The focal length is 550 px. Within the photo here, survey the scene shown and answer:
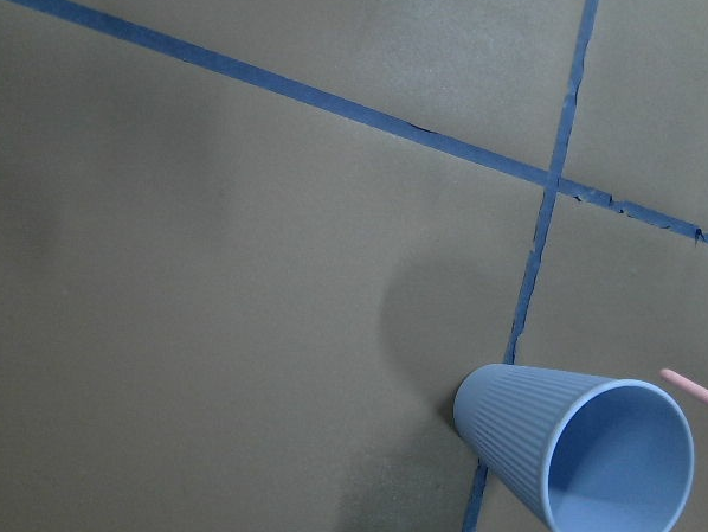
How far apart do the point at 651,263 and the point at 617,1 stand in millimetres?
177

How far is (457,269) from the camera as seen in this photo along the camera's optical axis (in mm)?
338

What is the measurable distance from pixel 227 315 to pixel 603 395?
0.660 ft

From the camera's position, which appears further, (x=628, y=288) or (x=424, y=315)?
(x=628, y=288)

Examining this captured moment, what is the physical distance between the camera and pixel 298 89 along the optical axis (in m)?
0.30

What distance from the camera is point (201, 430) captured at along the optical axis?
0.966 feet

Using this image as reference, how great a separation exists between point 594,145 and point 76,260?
320 mm

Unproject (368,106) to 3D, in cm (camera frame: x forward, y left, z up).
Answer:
(31.8, -0.8, 9.2)

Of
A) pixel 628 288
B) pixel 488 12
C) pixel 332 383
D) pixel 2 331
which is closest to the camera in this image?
pixel 2 331

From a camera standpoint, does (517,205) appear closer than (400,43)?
No

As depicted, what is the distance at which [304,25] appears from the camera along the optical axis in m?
0.31

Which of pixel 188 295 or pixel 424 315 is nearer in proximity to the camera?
pixel 188 295

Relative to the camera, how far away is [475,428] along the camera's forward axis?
30.9cm

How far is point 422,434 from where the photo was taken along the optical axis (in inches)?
13.13

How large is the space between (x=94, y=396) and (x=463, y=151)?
0.25 metres

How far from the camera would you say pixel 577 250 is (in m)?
0.36

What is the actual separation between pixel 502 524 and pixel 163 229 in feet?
0.90

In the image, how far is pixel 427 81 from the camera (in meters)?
0.33

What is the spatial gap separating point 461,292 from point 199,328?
15.6 centimetres

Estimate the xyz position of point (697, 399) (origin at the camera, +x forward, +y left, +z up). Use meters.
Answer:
(0.397, -0.247, -0.096)

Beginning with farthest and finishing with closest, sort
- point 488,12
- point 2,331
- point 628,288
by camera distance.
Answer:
point 628,288
point 488,12
point 2,331

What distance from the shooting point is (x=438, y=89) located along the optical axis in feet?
1.08

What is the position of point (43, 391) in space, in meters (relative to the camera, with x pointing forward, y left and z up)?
(0.271, 0.155, -0.062)
